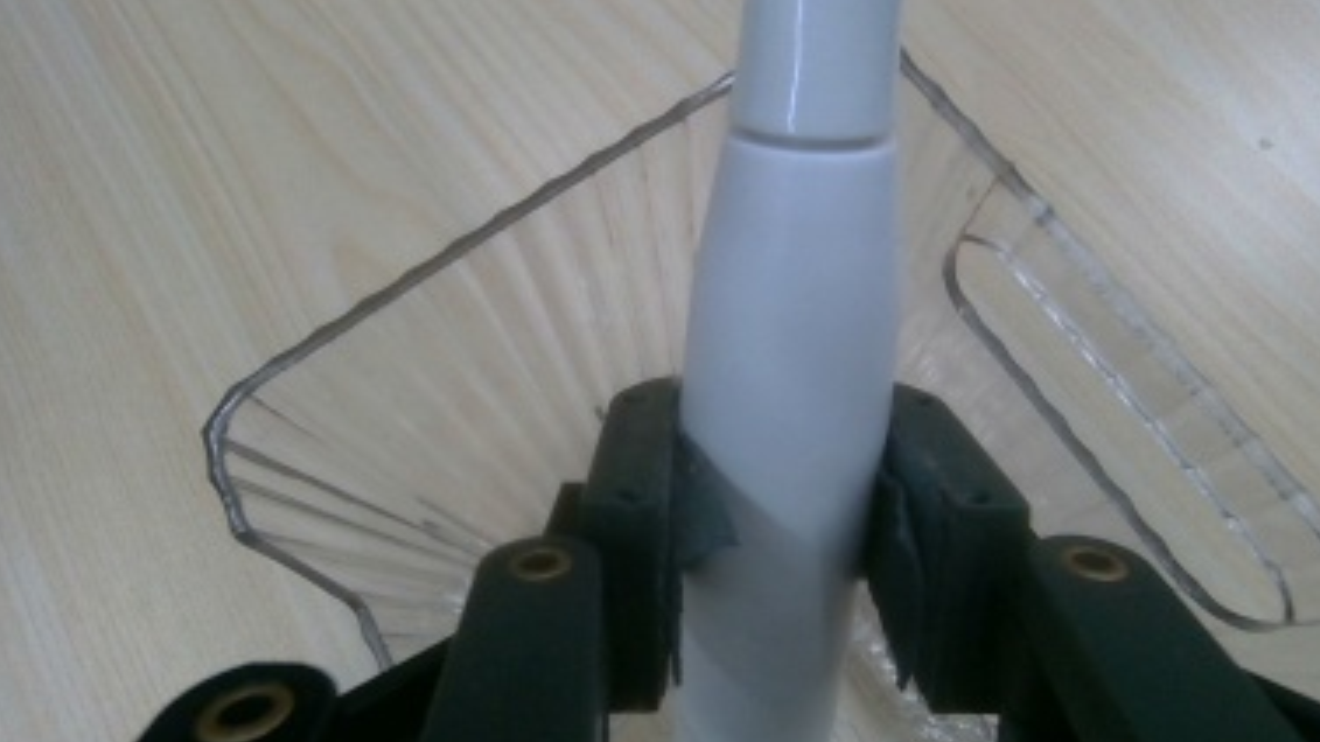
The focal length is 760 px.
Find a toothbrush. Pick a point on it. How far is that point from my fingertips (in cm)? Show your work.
Where the fingertips would meet: pixel (758, 446), depth ≈ 11.2 cm
Toothbrush: pixel (789, 344), depth ≈ 8.1 cm
Forward = object depth - fingertip depth = 8.1 - 11.2 = -3.1 cm
Right of the fingertips ≈ 0.1 cm
Down from the fingertips ≈ -1.3 cm
Distance = sqrt(forward^2 + right^2 + down^2) = sqrt((-3.1)^2 + 0.1^2 + (-1.3)^2) = 3.4 cm
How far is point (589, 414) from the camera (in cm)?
19.4
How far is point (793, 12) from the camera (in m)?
0.073
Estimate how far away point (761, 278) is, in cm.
7.9
